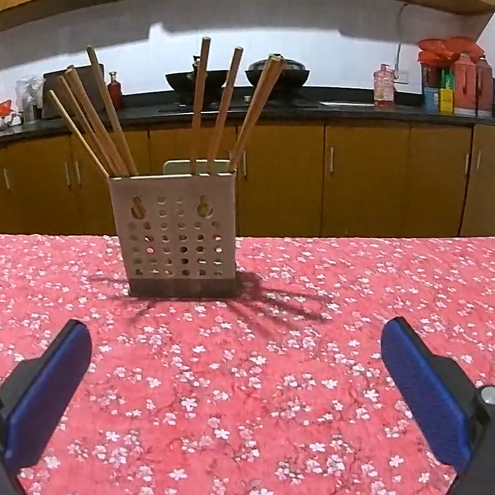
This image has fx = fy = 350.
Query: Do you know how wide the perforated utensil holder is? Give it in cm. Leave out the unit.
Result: 12.7
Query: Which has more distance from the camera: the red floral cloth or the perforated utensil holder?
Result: perforated utensil holder
